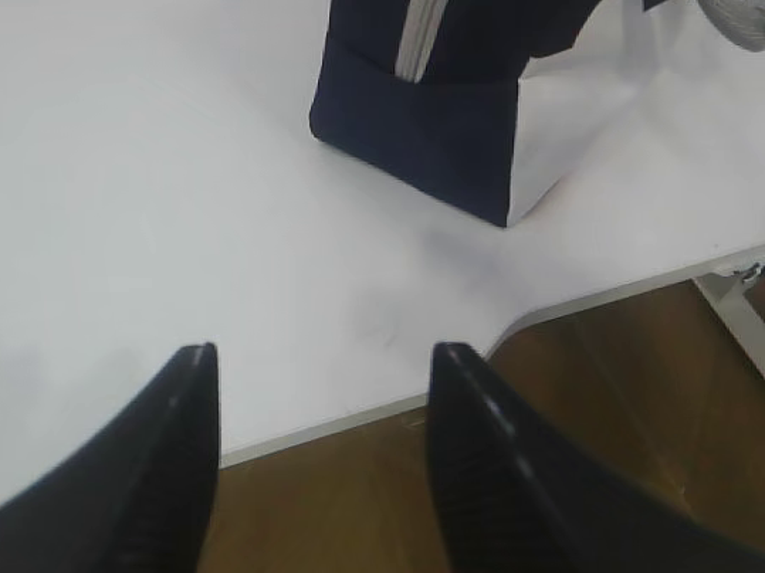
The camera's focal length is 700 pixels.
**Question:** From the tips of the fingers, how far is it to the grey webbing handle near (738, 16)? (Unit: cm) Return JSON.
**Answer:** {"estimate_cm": 29.5}

